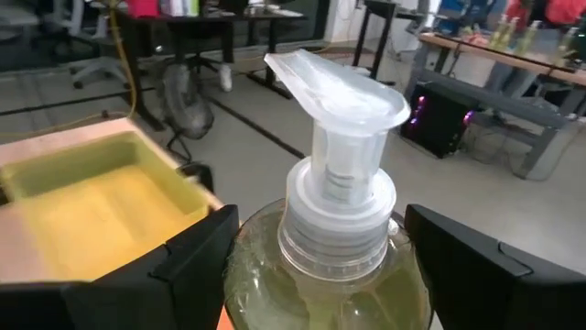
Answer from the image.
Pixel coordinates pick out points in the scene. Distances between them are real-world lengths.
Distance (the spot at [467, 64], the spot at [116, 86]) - 3.38 m
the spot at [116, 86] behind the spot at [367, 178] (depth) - 2.89 m
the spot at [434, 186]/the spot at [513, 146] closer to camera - The spot at [434, 186]
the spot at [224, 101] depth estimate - 2.94 m
